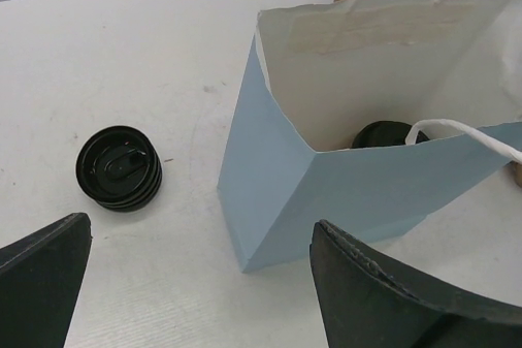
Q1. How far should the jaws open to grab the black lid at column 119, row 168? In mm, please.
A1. 95 millimetres.

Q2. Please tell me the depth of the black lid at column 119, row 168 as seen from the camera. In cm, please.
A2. 45.4 centimetres.

